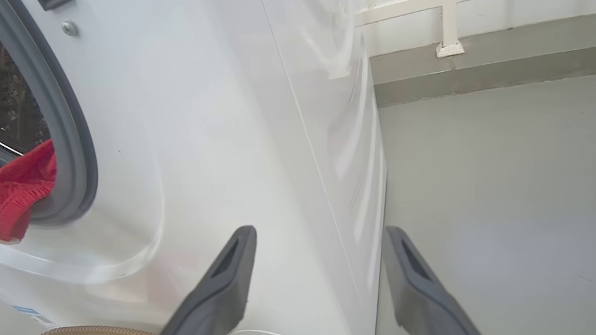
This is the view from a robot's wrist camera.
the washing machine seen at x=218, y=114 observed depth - 15.2 cm
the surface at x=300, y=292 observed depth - 23.9 cm
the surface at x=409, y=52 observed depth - 85.1 cm
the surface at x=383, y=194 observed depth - 53.1 cm
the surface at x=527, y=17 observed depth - 76.7 cm
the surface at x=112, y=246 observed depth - 29.1 cm
